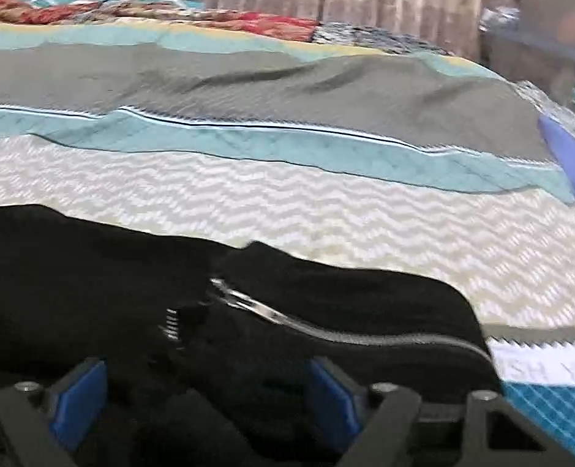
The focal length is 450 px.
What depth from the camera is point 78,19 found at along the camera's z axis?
994mm

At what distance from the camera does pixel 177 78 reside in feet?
2.18

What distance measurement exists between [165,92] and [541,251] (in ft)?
1.85

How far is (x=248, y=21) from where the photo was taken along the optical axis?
3.079ft

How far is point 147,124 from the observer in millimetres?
598

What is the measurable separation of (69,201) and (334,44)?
58.4 cm

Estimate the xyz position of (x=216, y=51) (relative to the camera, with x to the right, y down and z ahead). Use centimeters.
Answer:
(-12.0, -33.8, 77.5)

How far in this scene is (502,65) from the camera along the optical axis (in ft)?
3.44

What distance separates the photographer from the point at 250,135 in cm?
58.6

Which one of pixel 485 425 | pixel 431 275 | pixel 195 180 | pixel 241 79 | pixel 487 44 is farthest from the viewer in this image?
pixel 487 44

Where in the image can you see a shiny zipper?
(359, 339)

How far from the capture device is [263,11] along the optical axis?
1.25 m

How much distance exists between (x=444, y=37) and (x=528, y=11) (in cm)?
27.8

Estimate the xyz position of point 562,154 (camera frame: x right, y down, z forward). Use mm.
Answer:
(419, -122, 579)

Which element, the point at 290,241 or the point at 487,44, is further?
the point at 487,44

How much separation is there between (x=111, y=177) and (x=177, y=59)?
0.30 meters

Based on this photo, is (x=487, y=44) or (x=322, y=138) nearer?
(x=322, y=138)

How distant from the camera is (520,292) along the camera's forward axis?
415mm
